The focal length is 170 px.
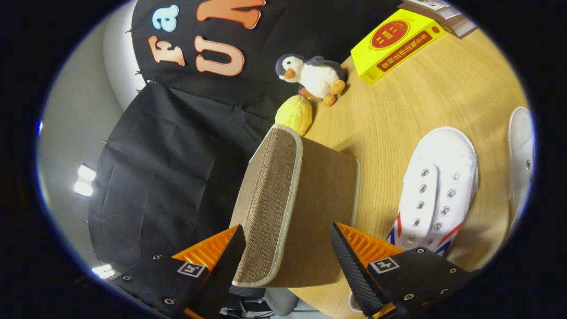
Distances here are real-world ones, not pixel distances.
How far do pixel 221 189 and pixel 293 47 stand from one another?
3.099 feet

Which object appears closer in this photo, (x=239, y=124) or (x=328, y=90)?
(x=328, y=90)

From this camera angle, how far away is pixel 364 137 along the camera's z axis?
303mm

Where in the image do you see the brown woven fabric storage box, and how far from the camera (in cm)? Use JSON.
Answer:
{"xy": [290, 202], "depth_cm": 19.4}

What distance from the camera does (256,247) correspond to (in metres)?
0.163

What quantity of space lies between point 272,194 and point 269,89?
844 mm

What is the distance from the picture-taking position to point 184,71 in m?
0.787

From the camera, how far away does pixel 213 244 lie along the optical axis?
0.337 ft

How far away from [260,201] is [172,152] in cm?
99.3

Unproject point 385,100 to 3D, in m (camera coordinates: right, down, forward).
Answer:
(0.193, -0.127, 0.266)

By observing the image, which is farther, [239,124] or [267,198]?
[239,124]

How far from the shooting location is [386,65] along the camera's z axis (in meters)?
0.251

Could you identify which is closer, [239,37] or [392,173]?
[392,173]

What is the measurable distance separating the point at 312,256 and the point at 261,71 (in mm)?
869

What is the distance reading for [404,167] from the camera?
193 mm

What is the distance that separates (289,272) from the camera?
171mm

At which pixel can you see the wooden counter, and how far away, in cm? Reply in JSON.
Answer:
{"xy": [416, 103], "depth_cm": 19.3}

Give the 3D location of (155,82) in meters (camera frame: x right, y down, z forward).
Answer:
(-0.989, -0.668, 0.899)

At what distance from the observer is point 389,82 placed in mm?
263
